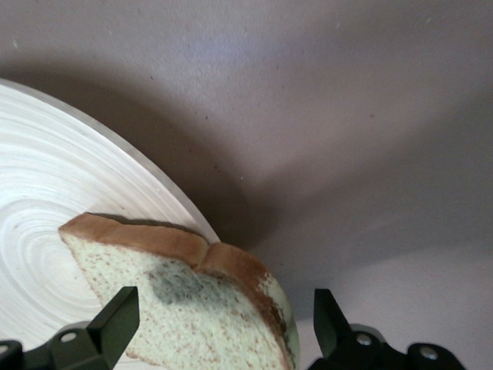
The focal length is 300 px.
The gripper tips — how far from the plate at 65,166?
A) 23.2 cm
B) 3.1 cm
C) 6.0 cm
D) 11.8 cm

D

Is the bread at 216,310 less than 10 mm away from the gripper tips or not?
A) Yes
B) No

B

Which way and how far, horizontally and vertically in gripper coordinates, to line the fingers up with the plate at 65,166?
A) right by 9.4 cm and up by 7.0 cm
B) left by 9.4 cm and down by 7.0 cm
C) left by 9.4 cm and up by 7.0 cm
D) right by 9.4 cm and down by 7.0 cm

C

